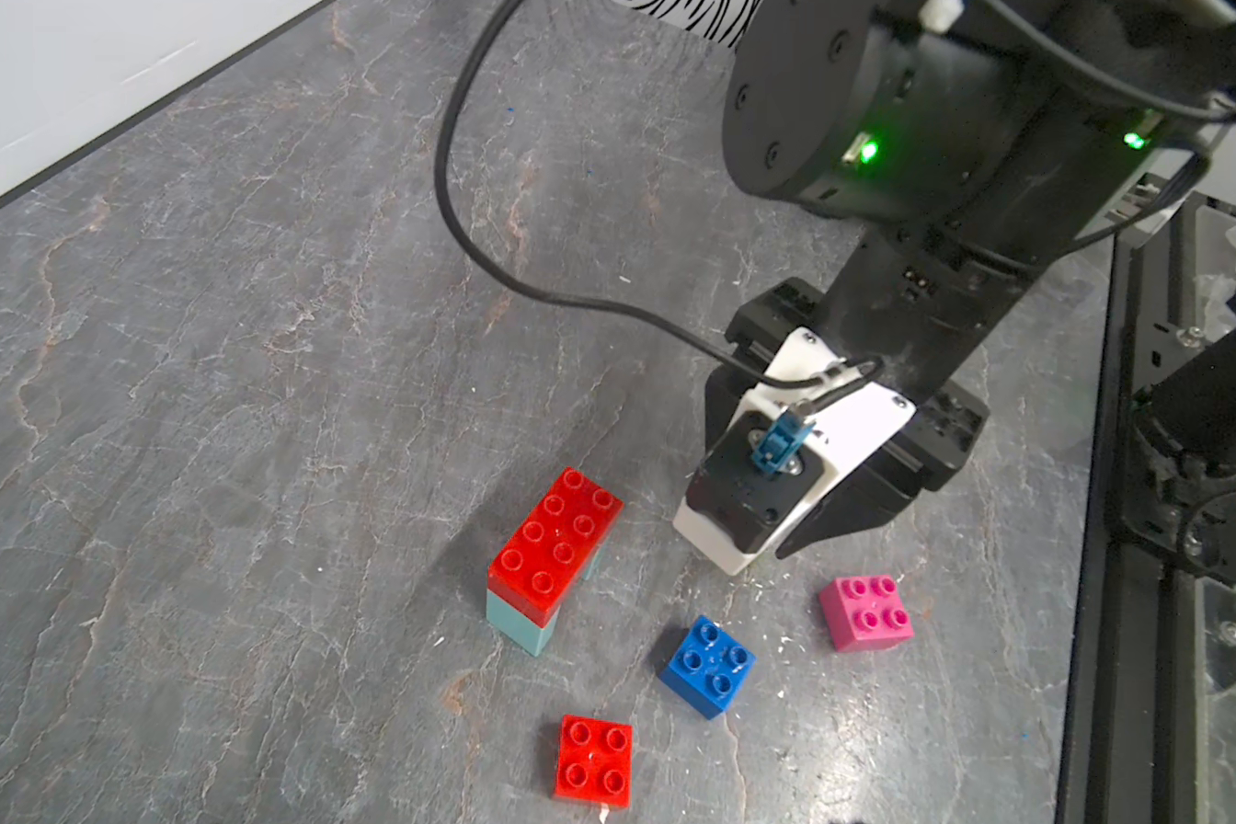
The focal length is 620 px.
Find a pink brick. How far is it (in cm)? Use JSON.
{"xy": [864, 612], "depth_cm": 30.7}
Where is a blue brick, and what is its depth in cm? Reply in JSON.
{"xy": [711, 666], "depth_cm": 29.3}
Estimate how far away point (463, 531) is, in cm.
33.5
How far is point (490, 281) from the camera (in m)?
0.427
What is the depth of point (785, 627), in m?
0.326
